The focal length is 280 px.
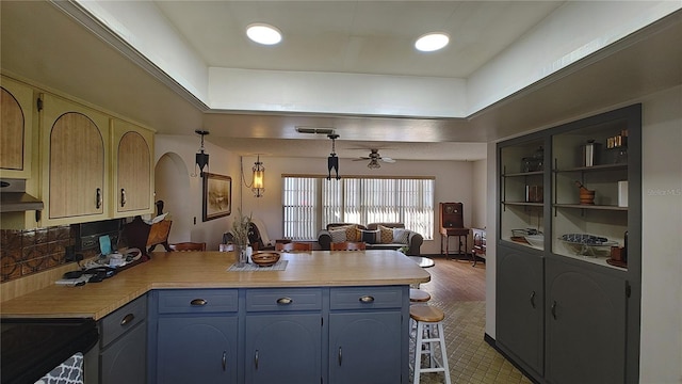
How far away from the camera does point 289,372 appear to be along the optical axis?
1900 mm

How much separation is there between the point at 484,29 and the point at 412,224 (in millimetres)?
5935

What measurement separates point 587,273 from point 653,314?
38cm

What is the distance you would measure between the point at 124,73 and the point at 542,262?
119 inches

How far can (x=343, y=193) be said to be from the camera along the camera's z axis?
684 centimetres

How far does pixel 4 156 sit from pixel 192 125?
3.93 ft

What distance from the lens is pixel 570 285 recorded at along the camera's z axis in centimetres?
202

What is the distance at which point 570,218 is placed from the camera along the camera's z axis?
227cm

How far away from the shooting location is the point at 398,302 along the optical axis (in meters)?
1.97

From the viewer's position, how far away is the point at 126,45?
41.8 inches

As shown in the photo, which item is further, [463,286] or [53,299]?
[463,286]

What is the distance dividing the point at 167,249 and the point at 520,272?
3.45 metres

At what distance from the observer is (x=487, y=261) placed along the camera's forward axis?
9.75 feet

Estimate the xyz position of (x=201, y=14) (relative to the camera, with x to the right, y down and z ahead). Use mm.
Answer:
(-658, -840, 1317)

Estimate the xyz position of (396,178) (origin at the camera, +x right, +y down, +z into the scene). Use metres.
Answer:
(1.39, -0.33, 6.89)

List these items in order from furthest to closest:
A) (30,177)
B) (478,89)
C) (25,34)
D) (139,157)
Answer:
(139,157) → (478,89) → (30,177) → (25,34)

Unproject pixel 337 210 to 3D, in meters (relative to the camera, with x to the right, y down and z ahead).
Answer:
(-0.09, 0.46, 6.83)

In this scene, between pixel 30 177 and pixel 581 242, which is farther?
pixel 581 242

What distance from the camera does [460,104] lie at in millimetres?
2049

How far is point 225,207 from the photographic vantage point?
536 cm

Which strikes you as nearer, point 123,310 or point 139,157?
point 123,310

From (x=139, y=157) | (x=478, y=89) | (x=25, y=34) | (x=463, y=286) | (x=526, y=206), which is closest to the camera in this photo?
(x=25, y=34)

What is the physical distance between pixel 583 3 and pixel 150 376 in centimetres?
309
